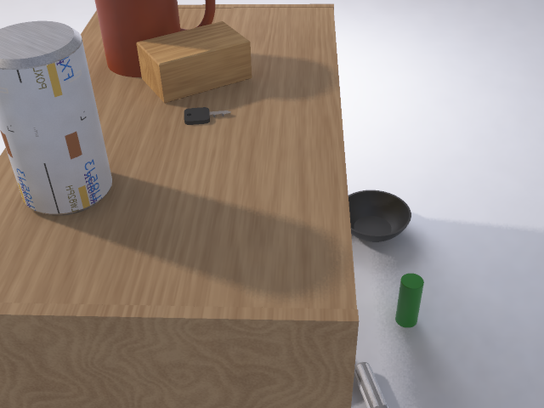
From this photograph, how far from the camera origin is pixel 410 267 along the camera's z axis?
33.81 inches

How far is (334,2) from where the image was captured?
1592mm

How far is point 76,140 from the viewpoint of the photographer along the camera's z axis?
43.5cm

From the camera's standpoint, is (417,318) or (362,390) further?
(417,318)

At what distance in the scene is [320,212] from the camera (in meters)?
0.464

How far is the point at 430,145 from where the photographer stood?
3.559ft

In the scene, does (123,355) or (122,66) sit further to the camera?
(122,66)

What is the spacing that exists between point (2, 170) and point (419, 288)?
18.05 inches

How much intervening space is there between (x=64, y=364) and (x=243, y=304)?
0.127 meters

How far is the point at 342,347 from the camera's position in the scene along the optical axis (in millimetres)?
398

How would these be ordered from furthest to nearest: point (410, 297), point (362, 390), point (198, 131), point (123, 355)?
point (410, 297)
point (362, 390)
point (198, 131)
point (123, 355)

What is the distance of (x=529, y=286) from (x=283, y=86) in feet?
1.441

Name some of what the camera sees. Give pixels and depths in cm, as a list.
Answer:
- bowl (377, 215): 93.7 cm
- key (202, 116): 56.6 cm

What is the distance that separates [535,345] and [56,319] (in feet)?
1.881

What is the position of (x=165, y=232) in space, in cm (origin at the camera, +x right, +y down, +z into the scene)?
(-7.4, 2.0, 45.0)

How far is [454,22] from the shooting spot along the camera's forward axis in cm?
148.0

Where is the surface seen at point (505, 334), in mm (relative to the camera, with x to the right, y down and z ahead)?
(275, 154, 767)

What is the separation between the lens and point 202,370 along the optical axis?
1.371ft
